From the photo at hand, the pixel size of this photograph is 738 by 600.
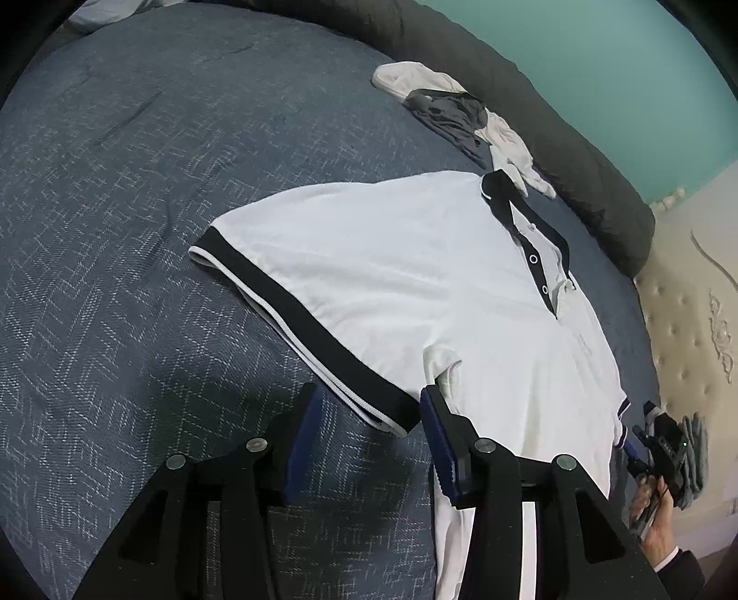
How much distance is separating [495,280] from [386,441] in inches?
7.49

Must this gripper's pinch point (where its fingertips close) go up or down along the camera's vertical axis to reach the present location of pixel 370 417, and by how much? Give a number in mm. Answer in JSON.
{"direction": "down", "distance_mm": 23}

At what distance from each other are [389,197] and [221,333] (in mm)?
167

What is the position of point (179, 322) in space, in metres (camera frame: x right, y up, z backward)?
(-0.093, -0.006, -0.118)

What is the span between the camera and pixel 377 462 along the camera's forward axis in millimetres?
141

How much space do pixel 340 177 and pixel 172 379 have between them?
0.19 m

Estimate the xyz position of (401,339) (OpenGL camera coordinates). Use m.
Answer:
(0.019, -0.017, -0.164)

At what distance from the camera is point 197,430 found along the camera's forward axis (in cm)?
10.4

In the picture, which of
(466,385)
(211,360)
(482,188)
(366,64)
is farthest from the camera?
(366,64)

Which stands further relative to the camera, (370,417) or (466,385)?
(466,385)

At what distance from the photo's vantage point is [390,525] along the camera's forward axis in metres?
0.13

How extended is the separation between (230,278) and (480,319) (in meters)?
0.19

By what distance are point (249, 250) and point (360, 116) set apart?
0.26 metres

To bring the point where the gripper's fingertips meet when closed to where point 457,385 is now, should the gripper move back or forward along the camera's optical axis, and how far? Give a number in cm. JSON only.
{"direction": "forward", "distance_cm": 4.8}

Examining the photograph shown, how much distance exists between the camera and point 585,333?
14.23 inches

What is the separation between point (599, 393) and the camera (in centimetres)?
32.1

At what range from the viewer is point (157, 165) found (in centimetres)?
13.9

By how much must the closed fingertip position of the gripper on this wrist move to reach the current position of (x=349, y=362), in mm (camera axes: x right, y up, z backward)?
(-9, 8, -13)

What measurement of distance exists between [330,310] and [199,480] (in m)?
0.10

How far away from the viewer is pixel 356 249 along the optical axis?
179 millimetres

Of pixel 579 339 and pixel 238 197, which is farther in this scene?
pixel 579 339

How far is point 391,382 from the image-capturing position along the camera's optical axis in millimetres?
148

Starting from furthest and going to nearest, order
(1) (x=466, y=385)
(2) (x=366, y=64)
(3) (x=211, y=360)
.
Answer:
(2) (x=366, y=64), (1) (x=466, y=385), (3) (x=211, y=360)

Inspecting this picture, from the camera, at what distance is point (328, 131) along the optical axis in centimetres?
24.3

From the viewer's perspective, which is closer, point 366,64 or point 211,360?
point 211,360

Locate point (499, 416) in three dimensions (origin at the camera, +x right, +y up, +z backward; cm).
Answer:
(10.1, -8.2, -19.2)

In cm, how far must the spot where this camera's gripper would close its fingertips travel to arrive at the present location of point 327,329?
3.5
